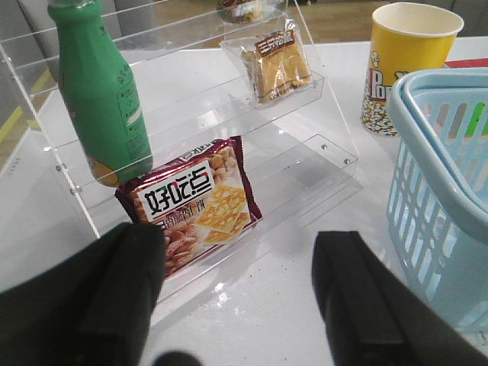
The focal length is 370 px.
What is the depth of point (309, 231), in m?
0.474
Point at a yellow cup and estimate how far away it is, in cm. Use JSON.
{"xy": [414, 34], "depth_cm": 48.7}
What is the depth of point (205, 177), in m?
0.395
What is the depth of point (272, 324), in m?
0.383
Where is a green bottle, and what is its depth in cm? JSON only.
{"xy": [97, 84], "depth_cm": 32.2}
